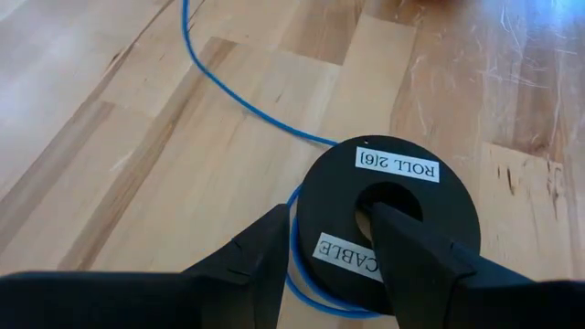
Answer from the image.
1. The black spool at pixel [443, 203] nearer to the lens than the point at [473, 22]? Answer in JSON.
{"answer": true}
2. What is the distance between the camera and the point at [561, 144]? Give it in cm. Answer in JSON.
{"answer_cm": 14.9}
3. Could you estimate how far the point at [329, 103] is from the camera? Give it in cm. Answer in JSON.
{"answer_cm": 15.5}
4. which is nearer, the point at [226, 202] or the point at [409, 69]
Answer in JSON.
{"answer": "point at [226, 202]"}
